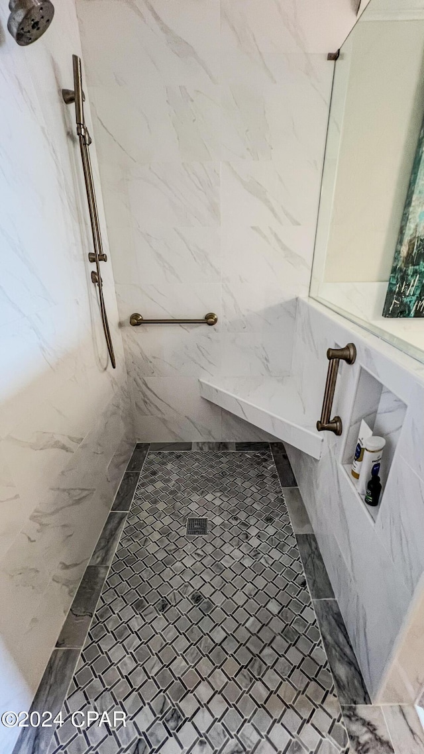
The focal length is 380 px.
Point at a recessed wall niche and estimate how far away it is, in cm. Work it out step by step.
Location: (379, 421)
Opposite edges: (373, 518), (375, 379)
Span in the image = sqrt((375 - 373)^2 + (518 - 379)^2) = 139 px
Real span: about 40.6 cm
Depth = focal length * real span / span in the image = 380 * 40.6 / 139 = 111.0 cm
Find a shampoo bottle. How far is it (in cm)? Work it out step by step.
Location: (360, 449)
Opposite edges: (354, 480), (365, 421)
Span in the image = sqrt((365 - 354)^2 + (480 - 421)^2) = 60 px
Real span: about 17.5 cm
Depth = focal length * real span / span in the image = 380 * 17.5 / 60 = 110.8 cm
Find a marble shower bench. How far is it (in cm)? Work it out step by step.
Location: (267, 408)
Opposite edges: (201, 379), (321, 436)
Span in the image = sqrt((321 - 201)^2 + (436 - 379)^2) = 133 px
Real span: about 61.1 cm
Depth = focal length * real span / span in the image = 380 * 61.1 / 133 = 174.6 cm
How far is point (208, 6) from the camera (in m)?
1.37
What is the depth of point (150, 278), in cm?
174.3
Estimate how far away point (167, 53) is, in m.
1.42
